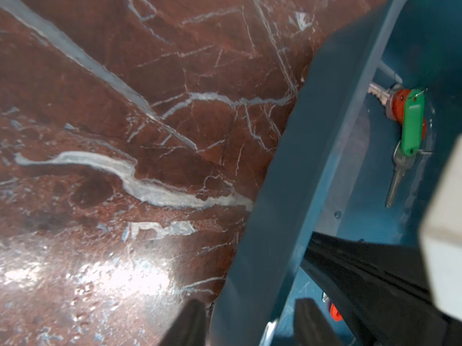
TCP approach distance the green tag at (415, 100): 13.9 centimeters
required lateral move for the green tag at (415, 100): right
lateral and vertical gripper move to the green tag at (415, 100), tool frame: 12.8 centimeters right; 3.8 centimeters up
